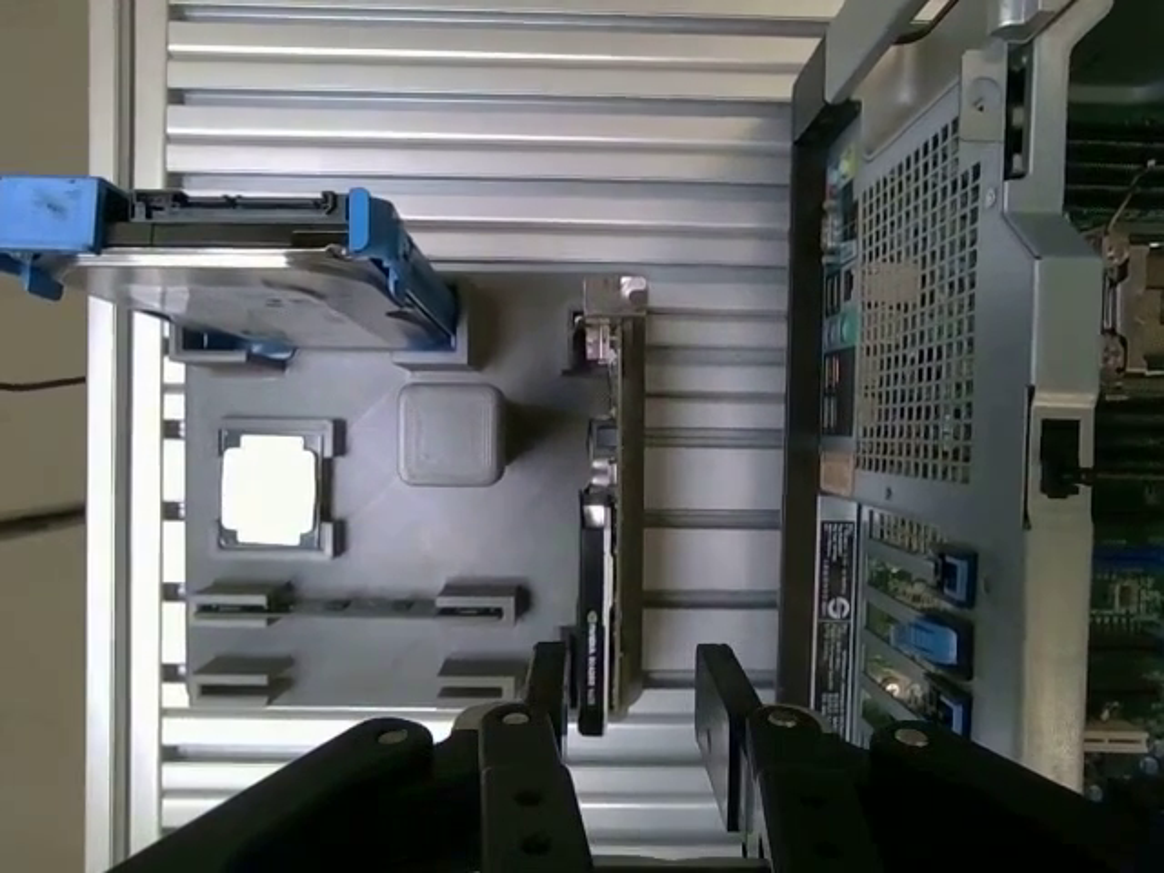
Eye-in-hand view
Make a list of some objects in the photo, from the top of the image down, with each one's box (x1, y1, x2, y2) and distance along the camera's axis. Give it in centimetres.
gray metal computer case: [778, 0, 1160, 798]; 20.3 cm
gray plastic tray: [186, 276, 604, 706]; 33.9 cm

